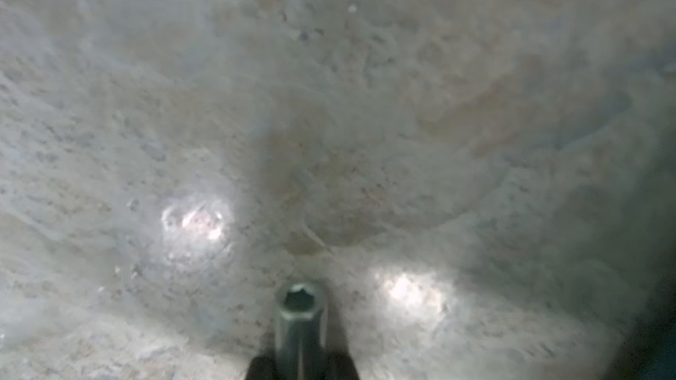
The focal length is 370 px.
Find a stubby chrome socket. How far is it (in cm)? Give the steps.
Location: (302, 297)
Opposite edges: (277, 377), (323, 377)
Span in pixels = 323 - 277 = 46 px
Real span ≈ 1.1 cm
Distance from the camera = focal length × real span / span in pixels = 370 × 1.1 / 46 = 8.8 cm
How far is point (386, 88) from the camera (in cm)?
7.1
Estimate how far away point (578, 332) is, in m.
0.09
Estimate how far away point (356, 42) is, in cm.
6.8
